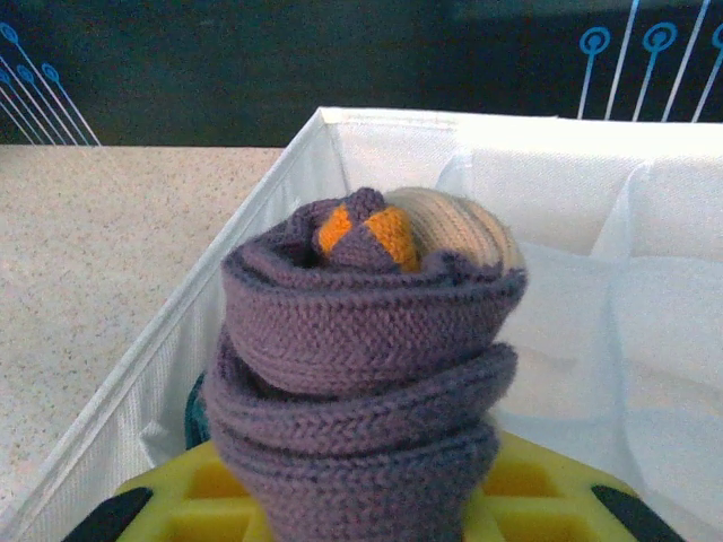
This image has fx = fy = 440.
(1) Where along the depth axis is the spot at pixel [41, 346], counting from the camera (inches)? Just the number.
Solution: 12.5
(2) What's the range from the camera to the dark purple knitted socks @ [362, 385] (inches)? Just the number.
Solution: 2.1
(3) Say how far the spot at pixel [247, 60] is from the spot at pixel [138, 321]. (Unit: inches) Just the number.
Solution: 9.2
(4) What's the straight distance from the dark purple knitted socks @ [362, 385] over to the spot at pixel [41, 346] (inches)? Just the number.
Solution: 14.0
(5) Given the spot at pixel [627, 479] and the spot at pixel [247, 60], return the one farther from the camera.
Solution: spot at pixel [247, 60]
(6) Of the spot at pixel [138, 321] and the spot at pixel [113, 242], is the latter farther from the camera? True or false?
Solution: true
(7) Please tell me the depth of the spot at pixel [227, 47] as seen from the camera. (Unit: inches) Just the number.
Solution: 14.6
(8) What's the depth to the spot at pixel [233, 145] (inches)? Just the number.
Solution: 17.8
